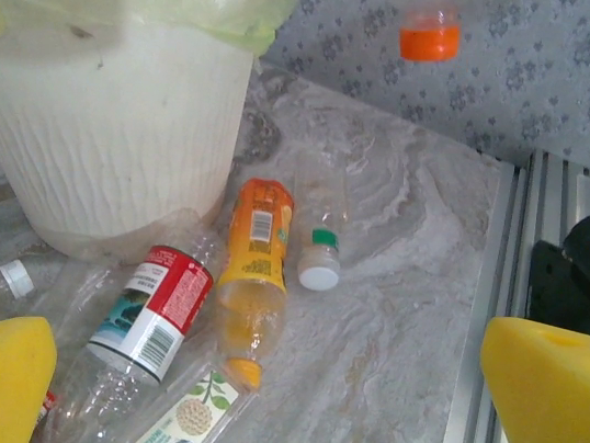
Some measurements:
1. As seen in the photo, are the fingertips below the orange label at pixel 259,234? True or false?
True.
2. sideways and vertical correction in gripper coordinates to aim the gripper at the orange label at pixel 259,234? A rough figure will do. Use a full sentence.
The in-plane displacement from the gripper axis to the orange label at pixel 259,234 amounts to 1 cm to the left and 14 cm down.
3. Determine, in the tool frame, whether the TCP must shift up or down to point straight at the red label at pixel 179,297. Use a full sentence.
To aim directly at the red label at pixel 179,297, the end effector must shift, in its own frame, down.
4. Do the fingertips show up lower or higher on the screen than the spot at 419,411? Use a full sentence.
The fingertips are higher in the frame.
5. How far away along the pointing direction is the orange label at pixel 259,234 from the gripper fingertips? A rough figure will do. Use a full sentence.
Along the gripper's pointing direction, the orange label at pixel 259,234 lies ahead of the fingertips by 27 cm.
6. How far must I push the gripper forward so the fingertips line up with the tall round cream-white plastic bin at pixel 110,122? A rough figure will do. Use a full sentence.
Projected onto the approach axis, the distance from the fingertips to the tall round cream-white plastic bin at pixel 110,122 comes to 20 cm.
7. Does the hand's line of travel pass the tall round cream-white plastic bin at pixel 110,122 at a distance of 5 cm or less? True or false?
false
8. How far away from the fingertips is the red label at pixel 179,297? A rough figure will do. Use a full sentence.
Measured from the fingertips, the red label at pixel 179,297 is 26 cm away.
